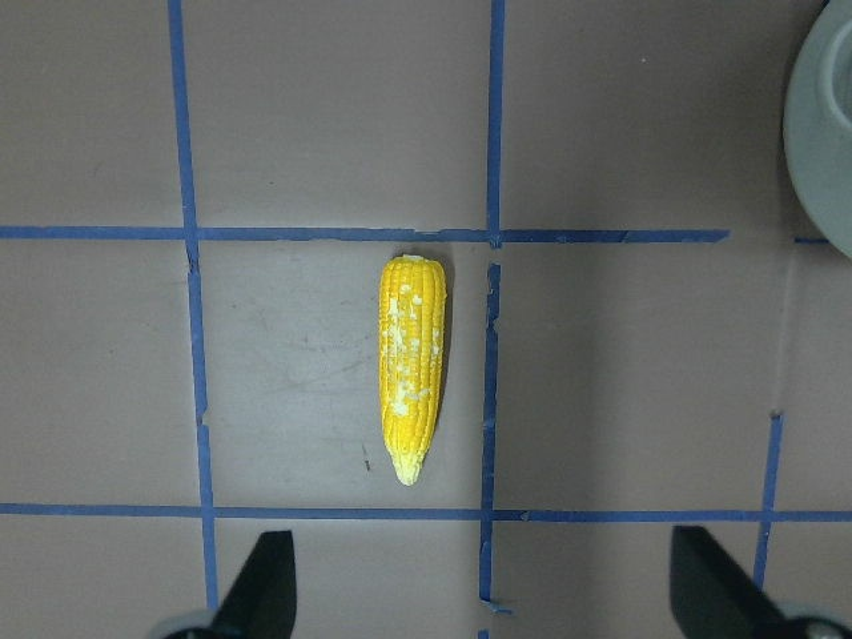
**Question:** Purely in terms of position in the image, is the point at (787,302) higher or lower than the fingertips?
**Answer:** The point at (787,302) is higher in the image.

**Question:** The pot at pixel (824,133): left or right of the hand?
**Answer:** For the pot at pixel (824,133), it's right.

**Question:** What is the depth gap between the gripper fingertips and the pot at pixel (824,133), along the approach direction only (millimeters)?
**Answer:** Roughly 294 millimeters.

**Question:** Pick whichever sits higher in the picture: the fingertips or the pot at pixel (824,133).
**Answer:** In the picture, the pot at pixel (824,133) appears higher than the fingertips.

